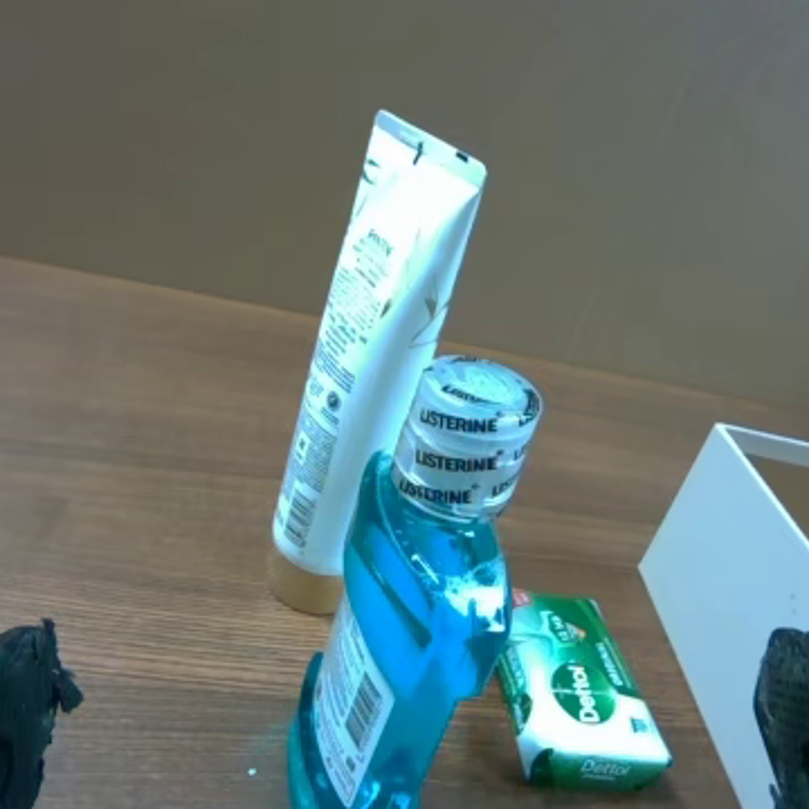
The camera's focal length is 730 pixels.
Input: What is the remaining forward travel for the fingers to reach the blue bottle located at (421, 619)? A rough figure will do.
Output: 7cm
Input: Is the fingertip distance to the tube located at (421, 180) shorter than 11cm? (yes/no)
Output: no
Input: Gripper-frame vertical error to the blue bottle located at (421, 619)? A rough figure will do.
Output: down 6cm
